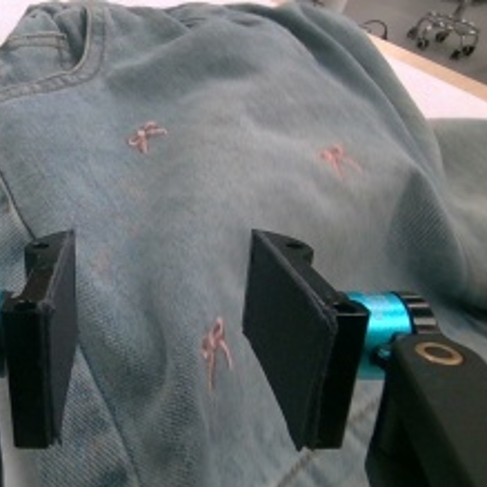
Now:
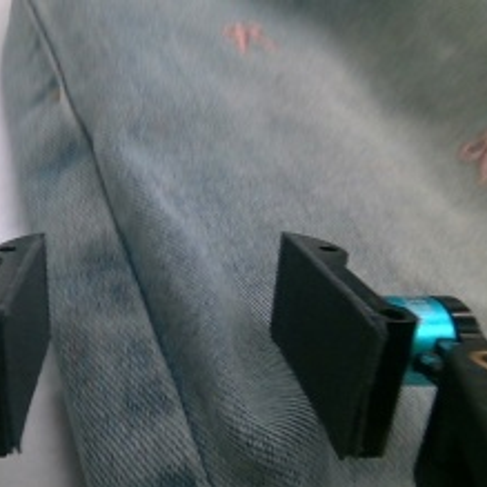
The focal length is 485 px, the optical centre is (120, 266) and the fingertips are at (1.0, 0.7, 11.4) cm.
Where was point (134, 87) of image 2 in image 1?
[68, 200]
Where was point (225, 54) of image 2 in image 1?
[131, 163]
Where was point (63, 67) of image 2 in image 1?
[10, 187]
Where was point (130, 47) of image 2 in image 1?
[61, 171]
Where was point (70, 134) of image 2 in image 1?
[20, 236]
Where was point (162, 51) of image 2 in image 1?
[84, 171]
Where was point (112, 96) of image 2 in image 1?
[52, 207]
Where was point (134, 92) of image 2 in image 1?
[68, 203]
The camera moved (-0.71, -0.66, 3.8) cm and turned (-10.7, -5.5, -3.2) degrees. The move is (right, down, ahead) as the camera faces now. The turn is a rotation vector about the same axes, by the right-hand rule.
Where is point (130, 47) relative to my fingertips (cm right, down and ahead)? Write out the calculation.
Same point in image 1: (61, 171)
Lens distortion: small
Without the rotation = (61, 171) rotated by (10.7, 5.5, 3.2) degrees = (114, 71)
Parallax in y = 71 - 47 = 24 px
Pixels from centre = 71 - 266 = -195 px
Depth = (focal length * move down - pixels from centre * move ahead) / parallax = (485 * (-0.66) - (-195) * 3.8) / 24 = (-320.1 - (-741)) / 24 = 420.9 / 24 = 17.5 cm
Right of the camera = (x - centre x) * depth / focal length = (130 - 120) * 17.5 / 485 = 0.4 cm
Down from the camera = (y - centre y) * depth / focal length = (47 - 266) * 17.5 / 485 = -7.9 cm
From the fingertips = (right, down, depth) - fingertips = (0.4, -7.9, 17.5) - (1.0, 0.7, 11.4) = (-0.6, -8.6, 6.1) cm
Between the fingers? no
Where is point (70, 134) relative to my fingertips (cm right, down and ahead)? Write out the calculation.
Same point in image 1: (20, 236)
Lens distortion: small
Without the rotation = (20, 236) rotated by (10.7, 5.5, 3.2) degrees = (70, 140)
Parallax in y = 140 - 134 = 6 px, too small to triangulate
Depth by eye ~ 14.1 cm
Right of the camera = (x - centre x) * depth / focal length = (70 - 120) * 14.1 / 485 = -1.5 cm
Down from the camera = (y - centre y) * depth / focal length = (134 - 266) * 14.1 / 485 = -3.8 cm
From the fingertips = (right, down, depth) - fingertips = (-1.5, -3.8, 14.1) - (1.0, 0.7, 11.4) = (-2.5, -4.5, 2.7) cm
Between the fingers? no
